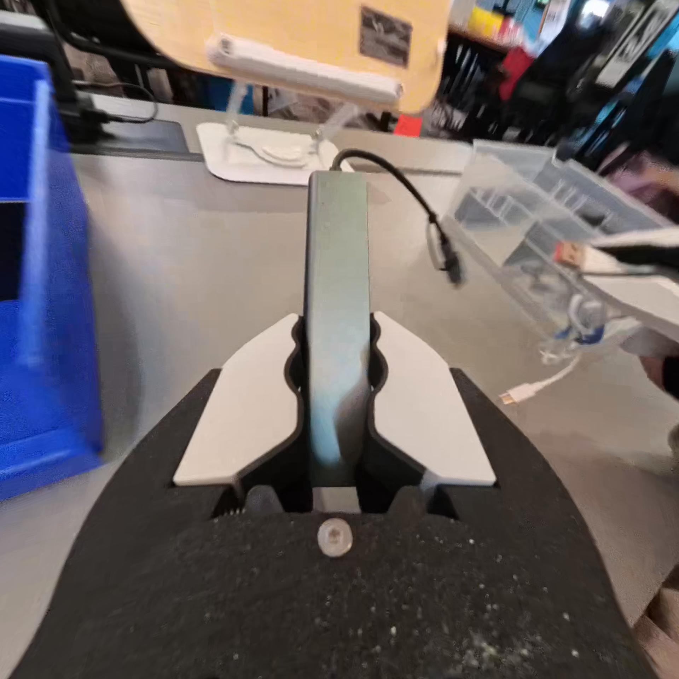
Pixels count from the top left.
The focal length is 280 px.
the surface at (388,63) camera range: 33.5 centimetres
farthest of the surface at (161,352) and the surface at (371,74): the surface at (371,74)
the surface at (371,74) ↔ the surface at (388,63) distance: 4.4 centimetres
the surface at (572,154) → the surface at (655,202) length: 368.6 centimetres
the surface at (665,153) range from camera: 137.1 centimetres
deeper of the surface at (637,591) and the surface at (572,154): the surface at (572,154)
